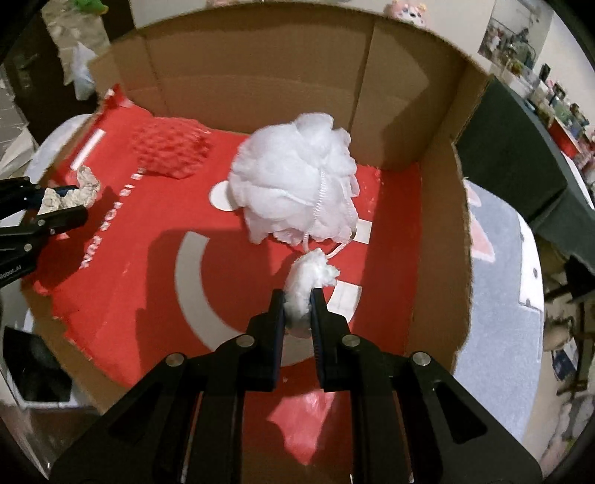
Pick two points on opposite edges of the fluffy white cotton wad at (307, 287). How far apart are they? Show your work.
Actual size ≈ 4.6 cm
Opposite edges: (286, 331), (324, 253)
Size in pixels = √((324 - 286)² + (331 - 253)²) = 87 px
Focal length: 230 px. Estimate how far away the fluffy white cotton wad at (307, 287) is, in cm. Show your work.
Depth = focal length · actual size / size in pixels = 230 · 4.6 / 87 = 12.2 cm
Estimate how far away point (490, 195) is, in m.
0.205
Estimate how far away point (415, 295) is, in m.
0.125
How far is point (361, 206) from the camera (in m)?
0.186
